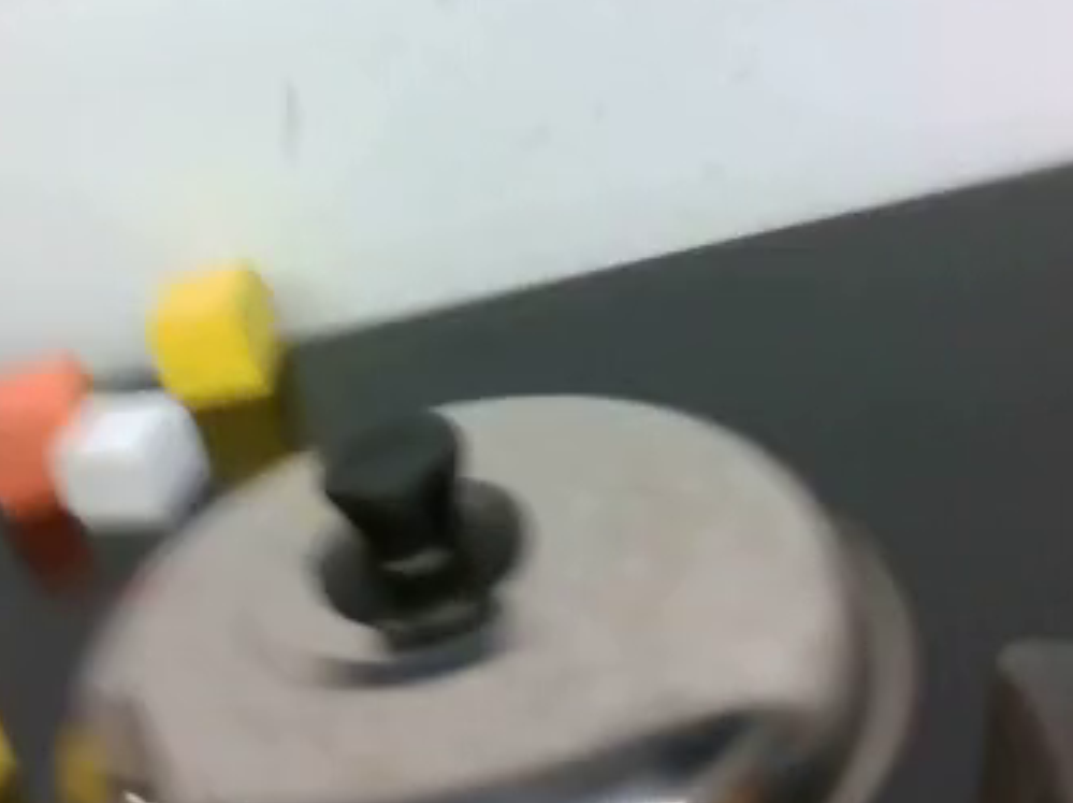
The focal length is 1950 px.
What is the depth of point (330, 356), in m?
0.677
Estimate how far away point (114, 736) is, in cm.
47.1
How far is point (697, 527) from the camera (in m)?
0.467
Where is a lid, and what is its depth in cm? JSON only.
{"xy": [520, 688], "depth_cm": 42.7}
